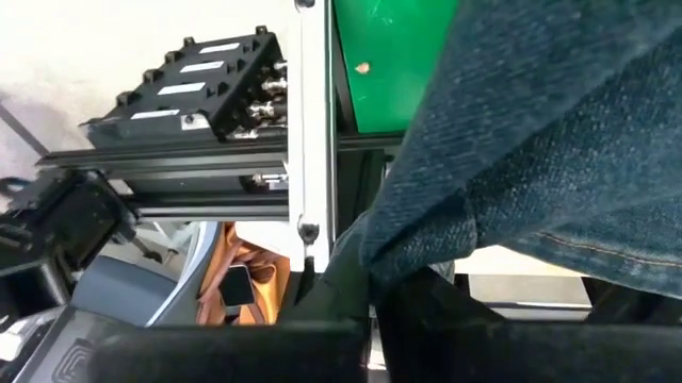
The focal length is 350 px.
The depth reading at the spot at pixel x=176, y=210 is 280 millimeters.
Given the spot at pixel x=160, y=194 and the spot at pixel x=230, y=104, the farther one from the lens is the spot at pixel x=160, y=194.
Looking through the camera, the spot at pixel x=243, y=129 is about 240 millimeters away.
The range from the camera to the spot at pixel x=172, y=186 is 277 millimeters.
